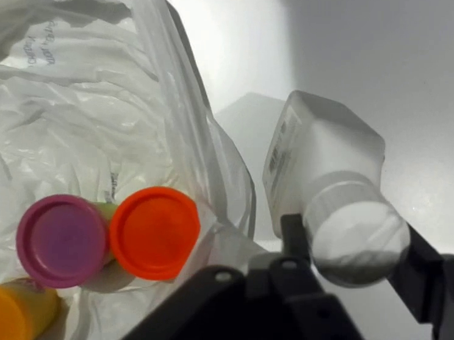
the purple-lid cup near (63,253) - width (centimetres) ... 5.0
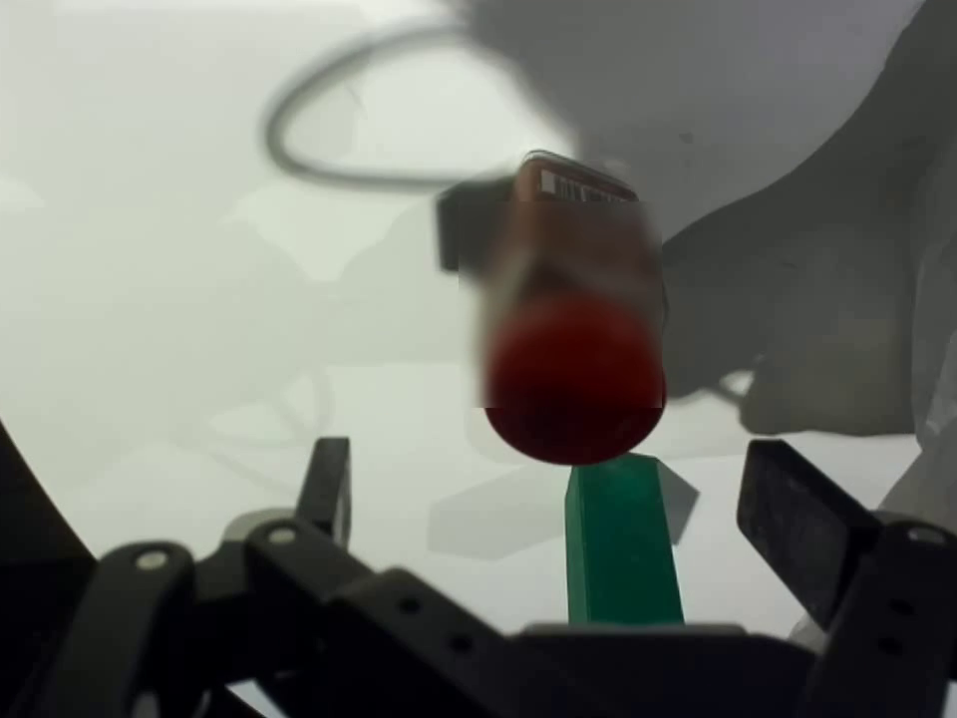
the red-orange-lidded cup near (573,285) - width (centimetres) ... 4.7
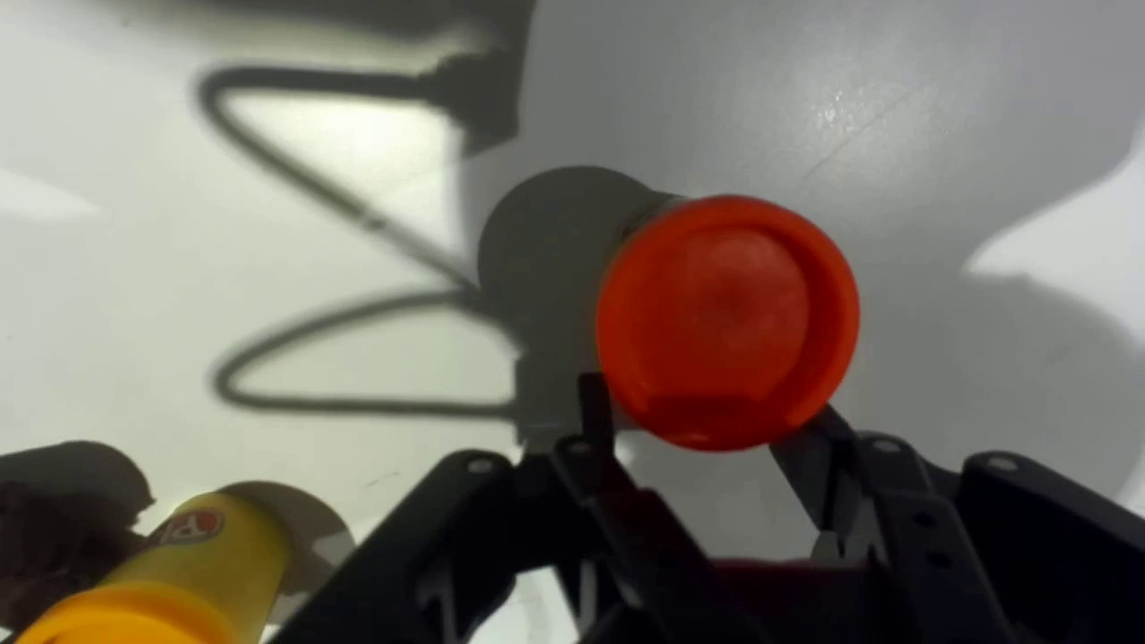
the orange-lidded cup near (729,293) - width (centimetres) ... 5.5
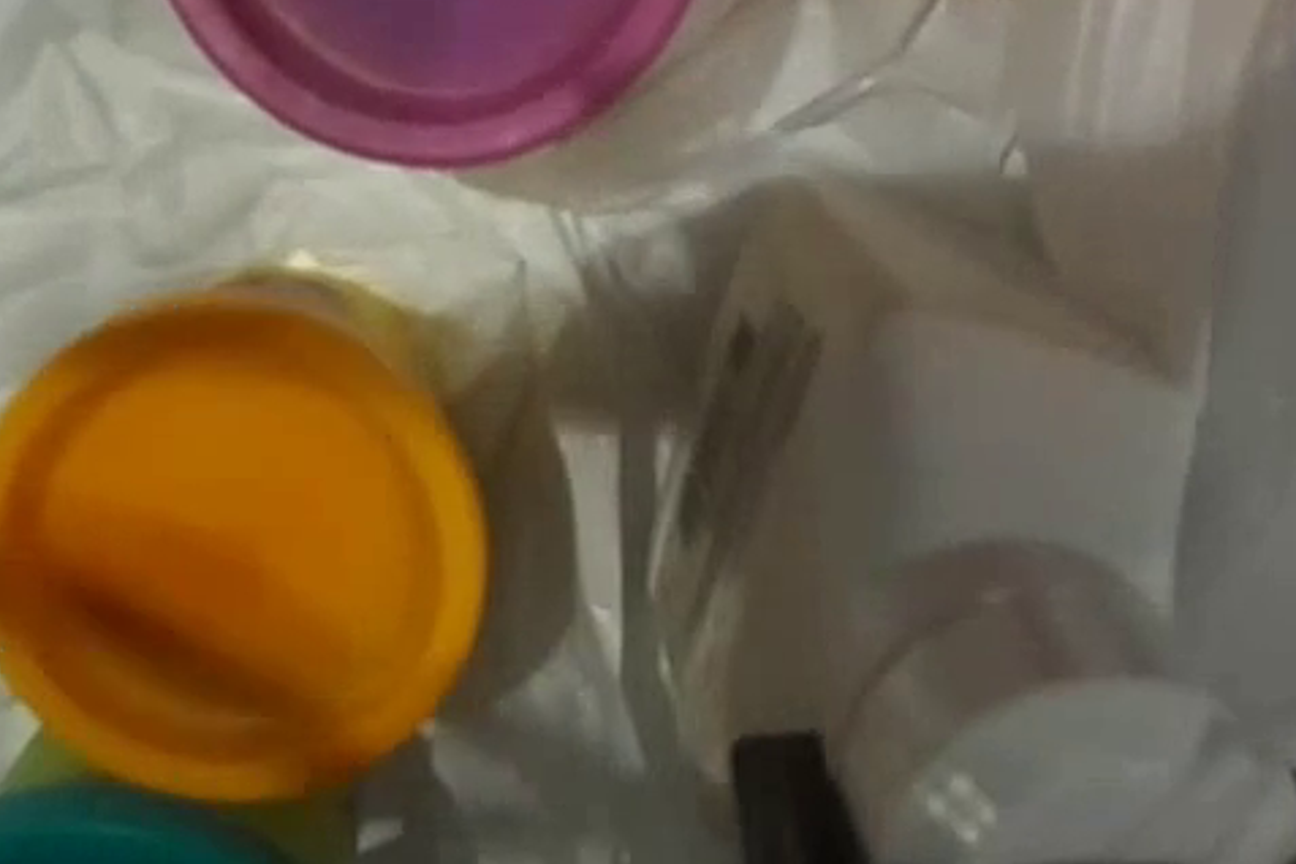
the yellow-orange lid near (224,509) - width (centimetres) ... 5.1
